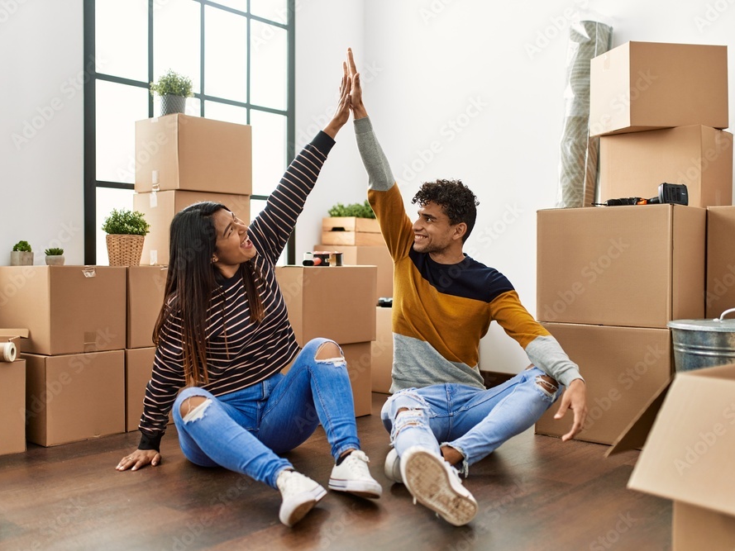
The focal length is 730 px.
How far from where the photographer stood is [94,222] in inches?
128

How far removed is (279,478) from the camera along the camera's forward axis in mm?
1686

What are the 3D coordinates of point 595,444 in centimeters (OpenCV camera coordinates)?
(78, 58, 250)

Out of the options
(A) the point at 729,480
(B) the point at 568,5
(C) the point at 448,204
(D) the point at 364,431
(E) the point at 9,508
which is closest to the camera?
(A) the point at 729,480

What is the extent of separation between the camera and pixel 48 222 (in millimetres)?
3058

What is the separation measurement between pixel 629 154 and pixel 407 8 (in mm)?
2055

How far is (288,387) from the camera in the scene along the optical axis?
2.01m

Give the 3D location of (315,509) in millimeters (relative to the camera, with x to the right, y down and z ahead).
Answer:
(-126, 566, 1773)

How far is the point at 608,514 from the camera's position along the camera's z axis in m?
1.73

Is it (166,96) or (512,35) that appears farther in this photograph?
(512,35)

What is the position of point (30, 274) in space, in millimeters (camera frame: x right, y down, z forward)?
(-1187, -3, 2600)

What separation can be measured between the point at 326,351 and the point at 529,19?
247cm

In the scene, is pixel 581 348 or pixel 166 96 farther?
pixel 166 96

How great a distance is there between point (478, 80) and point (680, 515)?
3515 mm

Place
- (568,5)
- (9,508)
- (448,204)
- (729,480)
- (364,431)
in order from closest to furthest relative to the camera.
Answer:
(729,480) < (9,508) < (448,204) < (364,431) < (568,5)

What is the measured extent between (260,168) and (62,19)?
1.29 m

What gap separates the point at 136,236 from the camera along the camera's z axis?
2840mm

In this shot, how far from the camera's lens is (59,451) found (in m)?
2.42

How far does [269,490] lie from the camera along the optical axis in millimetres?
1940

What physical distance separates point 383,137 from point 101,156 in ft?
5.56

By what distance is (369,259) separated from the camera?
13.2 feet

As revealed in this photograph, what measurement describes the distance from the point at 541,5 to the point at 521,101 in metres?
0.47

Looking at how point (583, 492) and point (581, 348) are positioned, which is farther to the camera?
point (581, 348)
